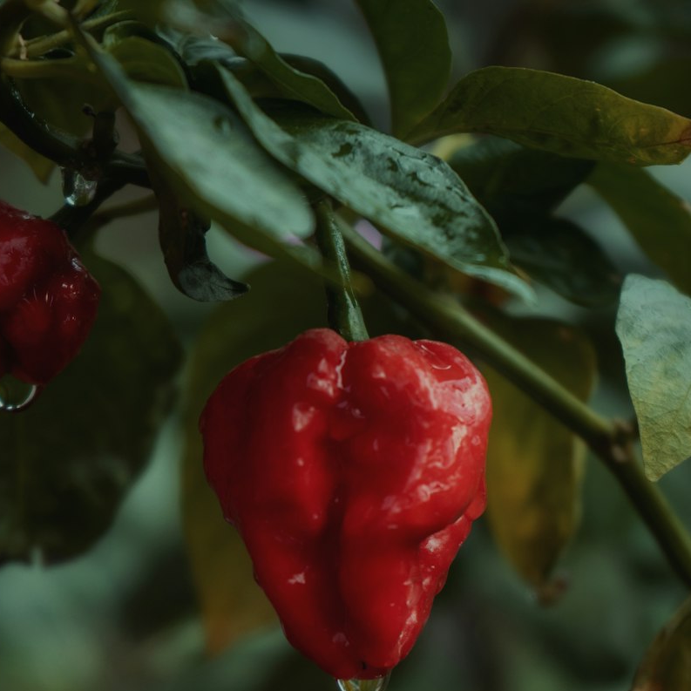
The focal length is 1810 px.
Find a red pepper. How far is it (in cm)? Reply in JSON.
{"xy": [351, 486], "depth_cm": 24.8}
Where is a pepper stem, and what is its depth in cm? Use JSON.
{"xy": [342, 273], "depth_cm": 24.1}
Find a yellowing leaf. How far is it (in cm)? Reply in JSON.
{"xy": [537, 451], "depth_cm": 33.3}
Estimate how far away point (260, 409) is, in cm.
24.7
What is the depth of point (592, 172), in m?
0.287
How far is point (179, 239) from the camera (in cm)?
23.3
